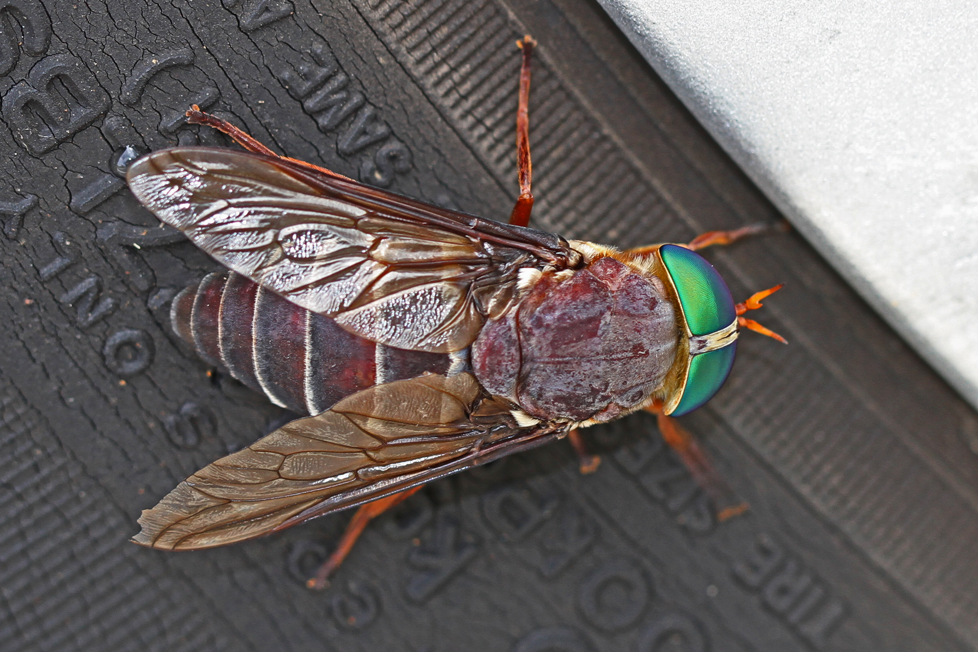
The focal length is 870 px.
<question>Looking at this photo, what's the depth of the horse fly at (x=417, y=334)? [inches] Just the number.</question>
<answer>1.4</answer>
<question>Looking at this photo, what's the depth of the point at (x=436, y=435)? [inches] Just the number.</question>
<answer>1.4</answer>
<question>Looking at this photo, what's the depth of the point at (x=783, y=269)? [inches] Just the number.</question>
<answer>1.7</answer>
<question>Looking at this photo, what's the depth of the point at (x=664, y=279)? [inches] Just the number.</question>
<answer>1.4</answer>
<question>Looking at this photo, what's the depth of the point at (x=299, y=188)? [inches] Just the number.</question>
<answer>1.3</answer>
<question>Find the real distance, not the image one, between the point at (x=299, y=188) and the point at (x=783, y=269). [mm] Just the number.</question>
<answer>23</answer>
